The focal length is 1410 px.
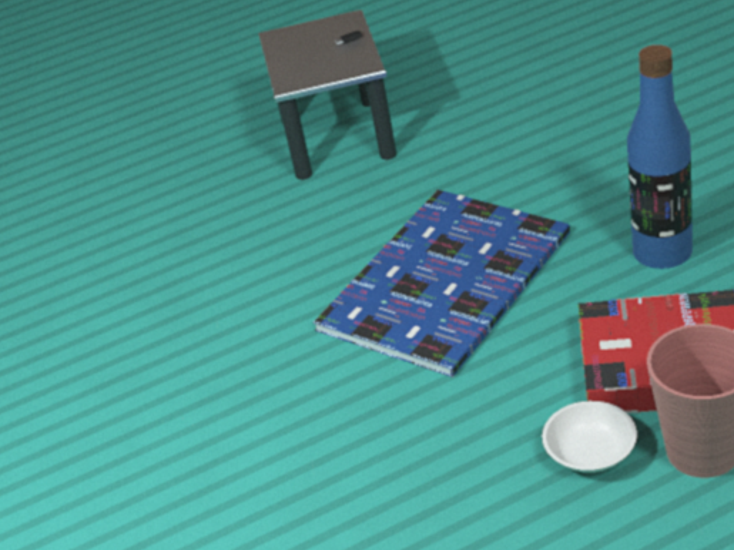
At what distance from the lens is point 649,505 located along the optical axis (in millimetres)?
1174

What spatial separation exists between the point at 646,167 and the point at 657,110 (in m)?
0.058

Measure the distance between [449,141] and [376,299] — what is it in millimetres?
293

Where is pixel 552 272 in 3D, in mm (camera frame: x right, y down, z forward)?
(187, -2, 1424)

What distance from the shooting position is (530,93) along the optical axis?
1.685 metres

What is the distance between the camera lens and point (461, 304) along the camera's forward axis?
1.393 meters

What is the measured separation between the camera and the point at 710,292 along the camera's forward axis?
1316 millimetres

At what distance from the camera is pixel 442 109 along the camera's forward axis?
5.542ft

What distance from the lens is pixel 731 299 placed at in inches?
51.33

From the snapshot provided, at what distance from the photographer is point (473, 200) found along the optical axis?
1521mm

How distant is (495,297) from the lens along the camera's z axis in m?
1.392

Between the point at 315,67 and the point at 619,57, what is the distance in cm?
39.1

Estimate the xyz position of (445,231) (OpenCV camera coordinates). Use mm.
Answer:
(83, -46, 1486)

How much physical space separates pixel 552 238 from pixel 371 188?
9.40 inches

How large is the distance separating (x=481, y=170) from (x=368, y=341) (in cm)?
30.3

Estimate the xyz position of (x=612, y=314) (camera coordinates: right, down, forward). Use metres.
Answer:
(0.229, 0.037, 1.315)

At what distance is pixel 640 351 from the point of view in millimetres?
1271
